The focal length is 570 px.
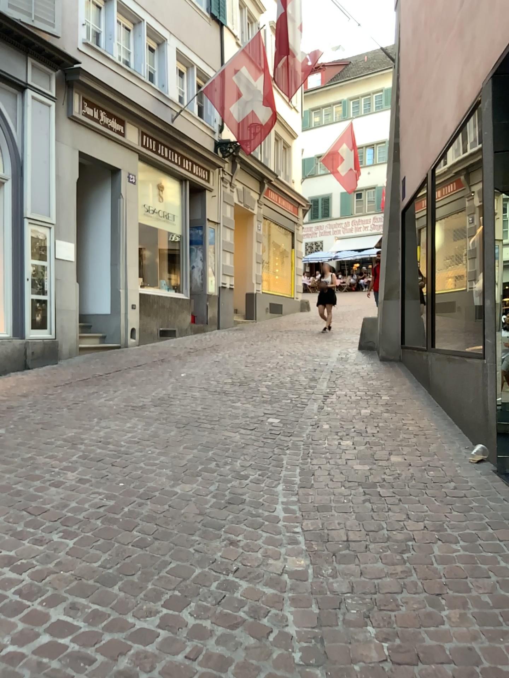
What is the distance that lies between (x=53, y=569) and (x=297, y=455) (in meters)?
1.94

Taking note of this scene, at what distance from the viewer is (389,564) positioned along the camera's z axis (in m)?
2.42

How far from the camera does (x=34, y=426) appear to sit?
14.0 ft

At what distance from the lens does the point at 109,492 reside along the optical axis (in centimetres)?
308

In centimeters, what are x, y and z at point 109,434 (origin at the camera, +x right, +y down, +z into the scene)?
(-106, 75, 414)

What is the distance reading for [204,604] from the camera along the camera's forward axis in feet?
6.93

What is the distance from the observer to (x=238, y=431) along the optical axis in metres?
4.39

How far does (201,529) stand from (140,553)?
0.36 metres

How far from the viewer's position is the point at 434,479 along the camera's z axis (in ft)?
11.0

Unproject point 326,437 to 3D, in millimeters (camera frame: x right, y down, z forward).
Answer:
(549, 797, 4281)

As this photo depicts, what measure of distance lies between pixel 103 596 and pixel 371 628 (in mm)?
986

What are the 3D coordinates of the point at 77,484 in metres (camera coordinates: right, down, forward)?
(-0.99, 0.86, 3.18)

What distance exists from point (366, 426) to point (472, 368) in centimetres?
93

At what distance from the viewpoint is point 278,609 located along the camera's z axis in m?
2.11

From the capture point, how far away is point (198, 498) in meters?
3.09

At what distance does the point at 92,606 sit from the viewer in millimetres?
2045

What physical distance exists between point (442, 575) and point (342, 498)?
852mm

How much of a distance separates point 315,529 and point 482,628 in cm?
92
